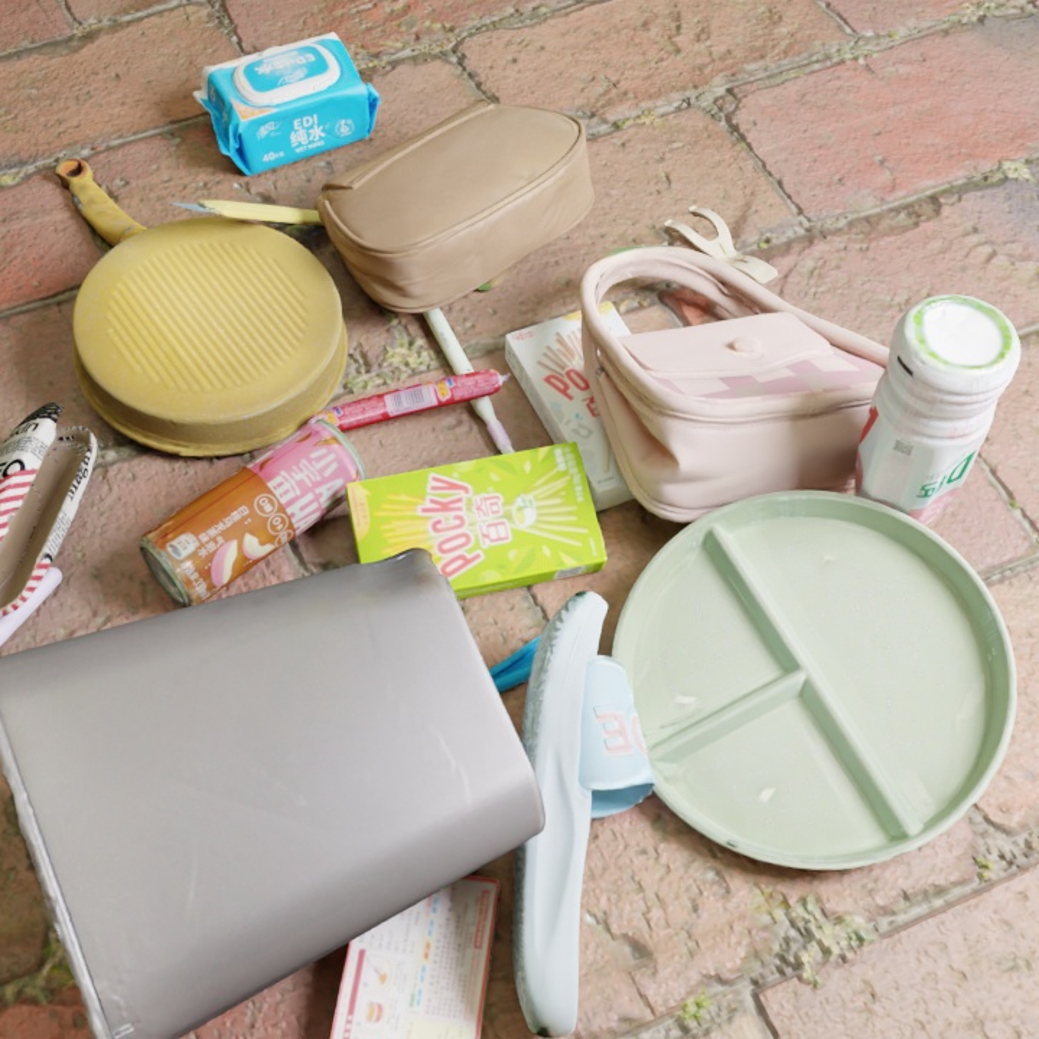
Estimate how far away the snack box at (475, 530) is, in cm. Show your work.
Edge pixels: (356, 550), (594, 505)
Physical size ≈ 15.7 cm
Apparent size = √((594 - 356)² + (550 - 505)²) = 242 px
Focal length ≈ 1320 px
Depth = focal length · physical size / apparent size = 1320 · 15.7 / 242 = 85.6 cm
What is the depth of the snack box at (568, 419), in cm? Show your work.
Edge pixels: (556, 317), (618, 505)
Physical size ≈ 13.9 cm
Apparent size = √((618 - 556)² + (505 - 317)²) = 198 px
Depth = focal length · physical size / apparent size = 1320 · 13.9 / 198 = 92.7 cm
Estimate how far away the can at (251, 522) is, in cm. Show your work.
Edge pixels: (156, 580), (351, 445)
Physical size ≈ 15.5 cm
Apparent size = √((351 - 156)² + (580 - 445)²) = 237 px
Depth = focal length · physical size / apparent size = 1320 · 15.5 / 237 = 86.3 cm
